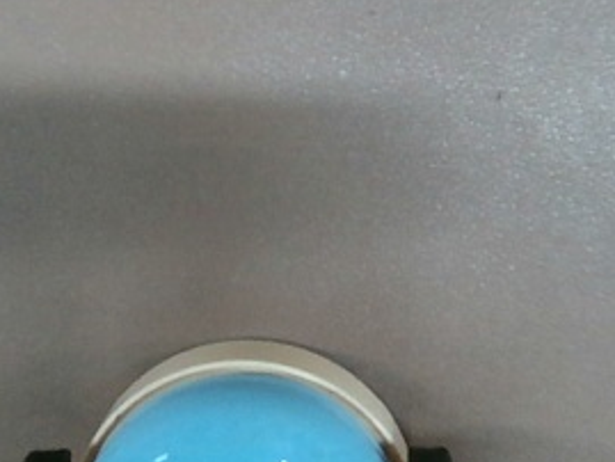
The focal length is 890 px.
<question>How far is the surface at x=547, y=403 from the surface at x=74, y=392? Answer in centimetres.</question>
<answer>~8.7 cm</answer>
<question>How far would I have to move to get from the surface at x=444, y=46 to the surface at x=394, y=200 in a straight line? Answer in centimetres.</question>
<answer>~2.9 cm</answer>
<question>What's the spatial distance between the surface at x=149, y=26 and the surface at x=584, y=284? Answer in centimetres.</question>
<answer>~9.2 cm</answer>
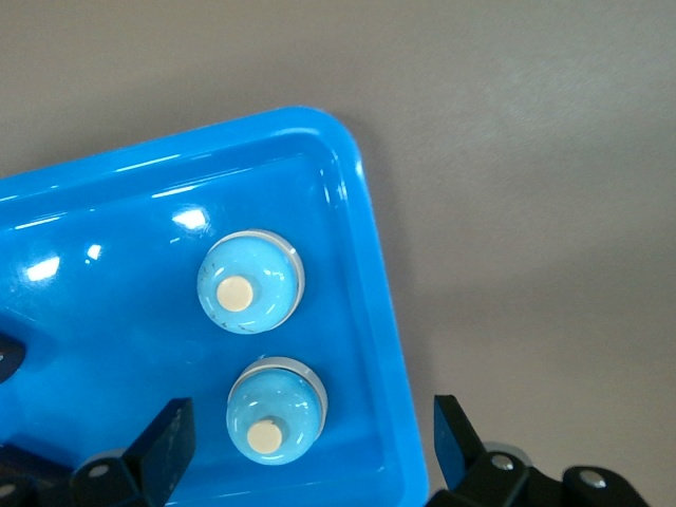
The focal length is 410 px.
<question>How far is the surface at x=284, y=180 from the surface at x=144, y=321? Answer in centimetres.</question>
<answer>~13.4 cm</answer>
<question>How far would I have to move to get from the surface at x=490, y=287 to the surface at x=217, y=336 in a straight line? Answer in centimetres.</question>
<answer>~17.9 cm</answer>
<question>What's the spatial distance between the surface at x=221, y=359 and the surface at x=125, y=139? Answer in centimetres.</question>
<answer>~15.5 cm</answer>
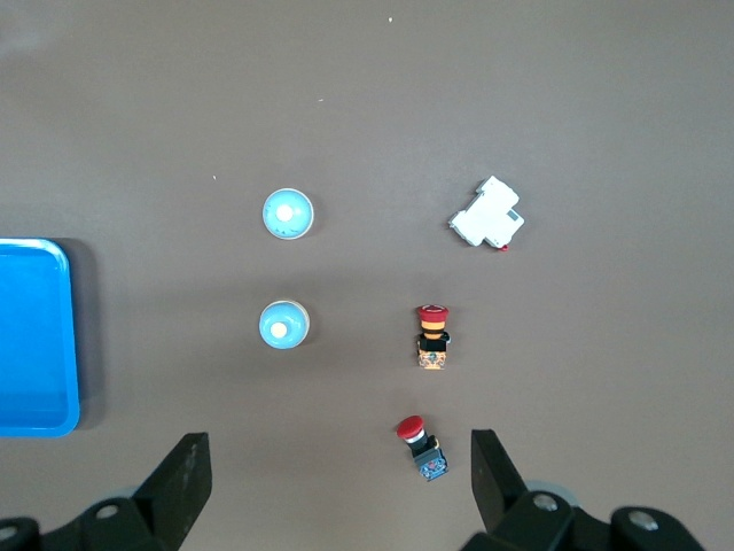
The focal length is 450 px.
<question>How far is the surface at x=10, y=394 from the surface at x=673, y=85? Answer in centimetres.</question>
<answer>~95.5 cm</answer>
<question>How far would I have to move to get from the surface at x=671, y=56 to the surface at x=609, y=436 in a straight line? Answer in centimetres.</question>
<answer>~48.4 cm</answer>
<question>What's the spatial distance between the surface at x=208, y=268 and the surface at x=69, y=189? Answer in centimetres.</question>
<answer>~20.8 cm</answer>
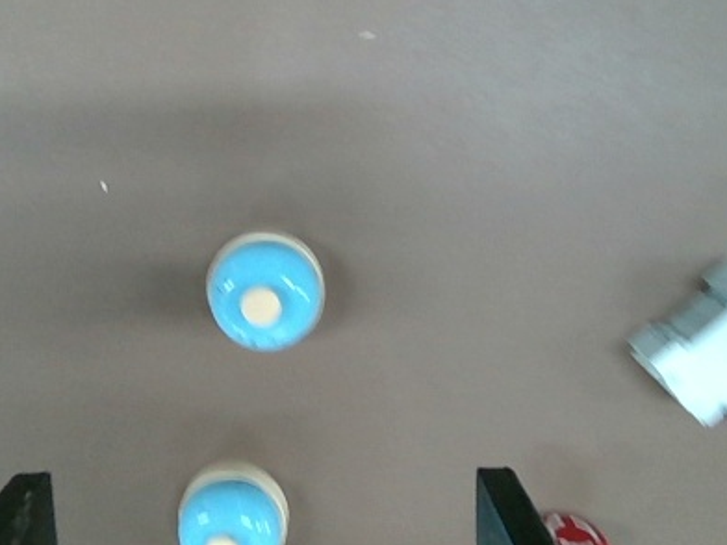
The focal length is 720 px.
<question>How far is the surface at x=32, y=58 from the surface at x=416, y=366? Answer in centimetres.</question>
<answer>~27.3 cm</answer>
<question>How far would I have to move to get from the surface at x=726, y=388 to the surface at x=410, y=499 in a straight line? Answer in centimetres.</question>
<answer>~18.0 cm</answer>
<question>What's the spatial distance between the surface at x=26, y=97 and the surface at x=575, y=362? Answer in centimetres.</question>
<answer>~33.8 cm</answer>
